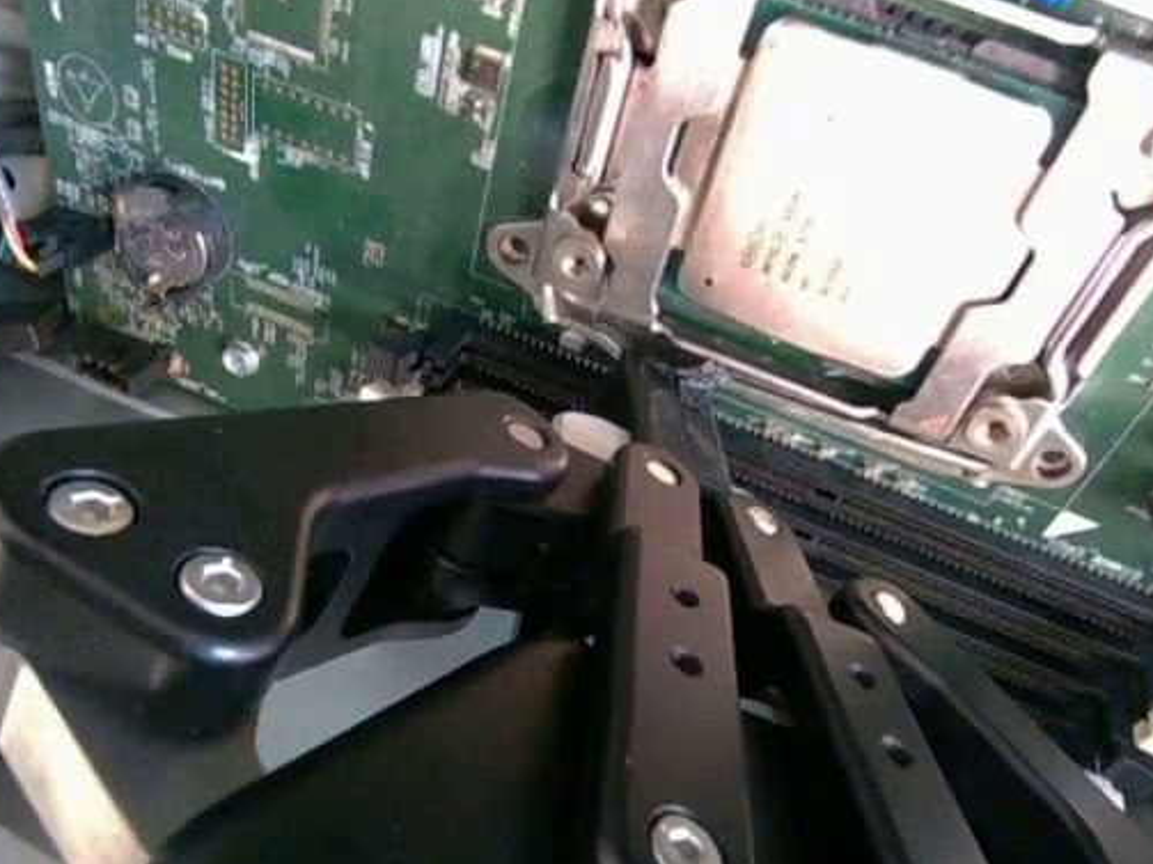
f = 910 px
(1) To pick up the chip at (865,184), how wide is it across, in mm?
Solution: ~44 mm
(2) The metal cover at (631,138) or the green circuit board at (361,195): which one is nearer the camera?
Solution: the metal cover
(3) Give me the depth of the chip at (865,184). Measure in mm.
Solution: ~122 mm
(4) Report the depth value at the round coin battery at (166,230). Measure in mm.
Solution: ~167 mm
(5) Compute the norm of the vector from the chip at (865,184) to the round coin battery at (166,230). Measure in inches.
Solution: ~4.9 in
